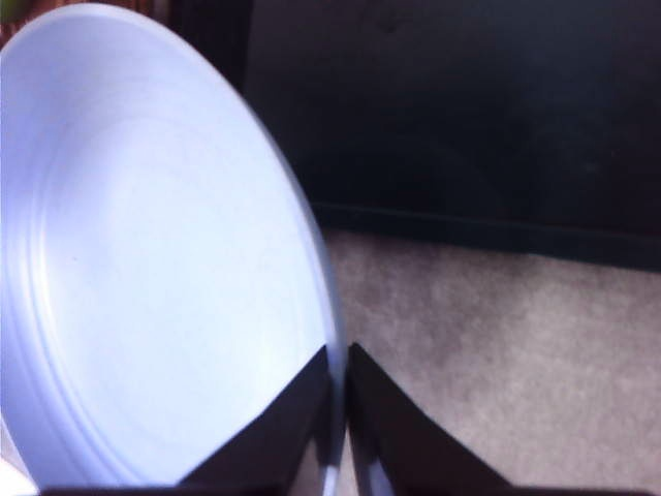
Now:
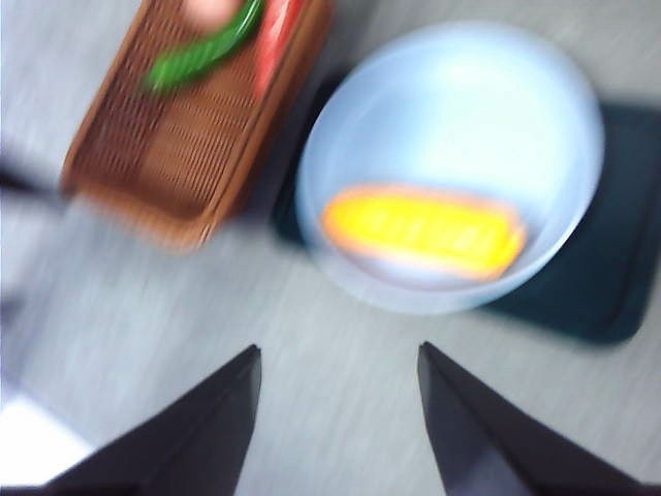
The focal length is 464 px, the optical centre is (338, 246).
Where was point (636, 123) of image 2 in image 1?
out of view
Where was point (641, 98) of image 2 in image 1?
out of view
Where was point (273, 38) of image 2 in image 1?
out of view
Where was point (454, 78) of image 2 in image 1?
out of view
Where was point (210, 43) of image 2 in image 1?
out of view
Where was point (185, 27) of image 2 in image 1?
out of view
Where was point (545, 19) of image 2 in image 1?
out of view
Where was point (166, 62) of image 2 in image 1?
out of view
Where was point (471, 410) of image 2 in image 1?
on the gripper
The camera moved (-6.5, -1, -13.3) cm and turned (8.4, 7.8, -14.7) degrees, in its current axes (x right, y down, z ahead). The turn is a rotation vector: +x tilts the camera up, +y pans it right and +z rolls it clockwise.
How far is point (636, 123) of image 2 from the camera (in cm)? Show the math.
Same point in image 1: out of view, so can't triangulate
Estimated depth ≈ 29.5 cm
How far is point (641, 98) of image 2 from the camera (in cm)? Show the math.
Same point in image 1: out of view, so can't triangulate
Estimated depth ≈ 29.9 cm
